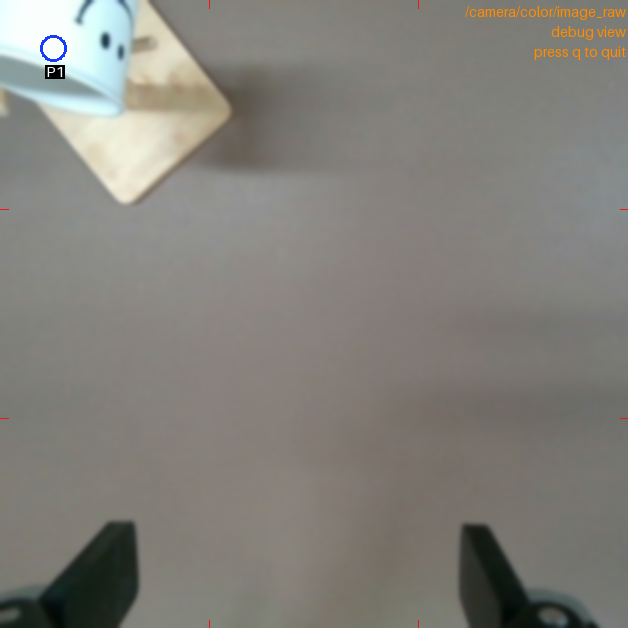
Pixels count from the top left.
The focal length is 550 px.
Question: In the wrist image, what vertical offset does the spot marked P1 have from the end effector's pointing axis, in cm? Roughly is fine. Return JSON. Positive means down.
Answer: {"down_cm": -22}

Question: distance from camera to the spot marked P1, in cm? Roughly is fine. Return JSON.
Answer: {"answer_cm": 31}

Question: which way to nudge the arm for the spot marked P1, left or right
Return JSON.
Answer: {"answer": "left"}

